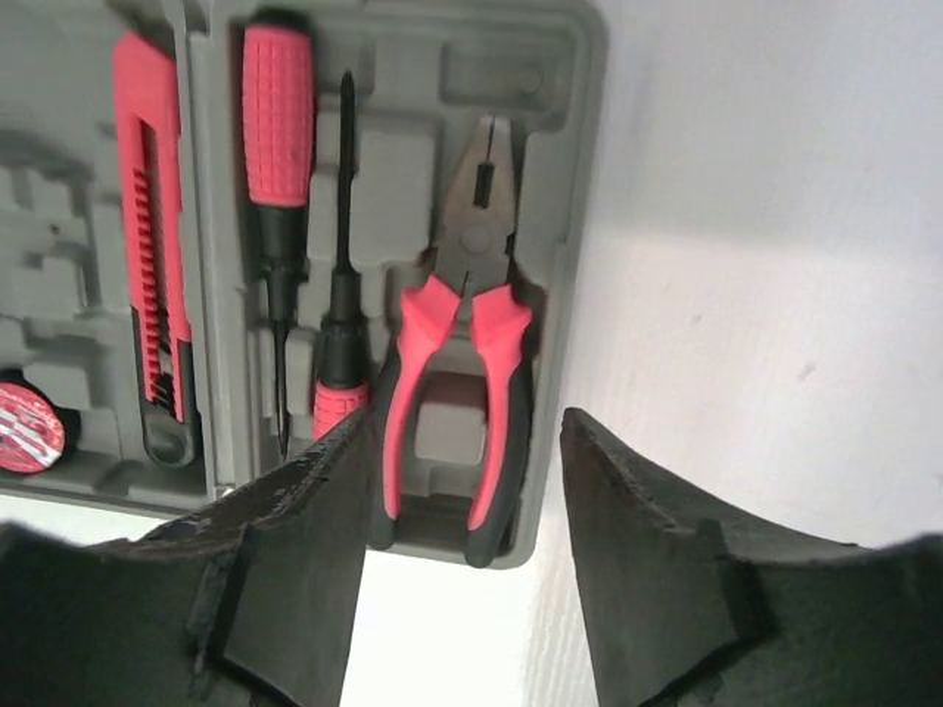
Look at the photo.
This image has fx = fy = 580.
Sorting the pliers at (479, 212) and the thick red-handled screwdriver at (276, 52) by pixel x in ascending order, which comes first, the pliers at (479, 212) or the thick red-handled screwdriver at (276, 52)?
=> the thick red-handled screwdriver
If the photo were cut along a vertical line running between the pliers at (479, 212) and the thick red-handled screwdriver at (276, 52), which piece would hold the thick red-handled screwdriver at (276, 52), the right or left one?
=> left
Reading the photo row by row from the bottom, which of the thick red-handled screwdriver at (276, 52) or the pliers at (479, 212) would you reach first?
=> the pliers
